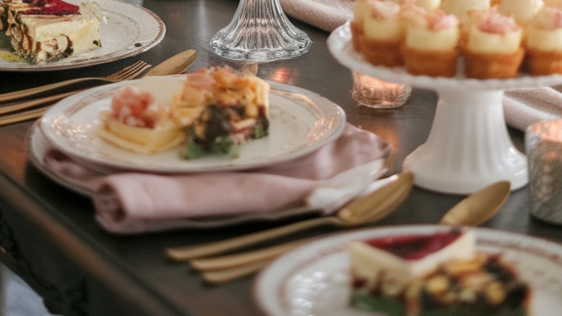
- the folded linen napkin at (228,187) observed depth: 4.7 feet
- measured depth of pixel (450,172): 4.9 feet
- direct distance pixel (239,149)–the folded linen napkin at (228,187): 0.2 feet
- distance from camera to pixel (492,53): 4.7 feet
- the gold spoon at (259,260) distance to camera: 4.5 feet
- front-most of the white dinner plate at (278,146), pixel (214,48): the white dinner plate at (278,146)
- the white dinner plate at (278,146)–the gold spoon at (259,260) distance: 0.5 feet
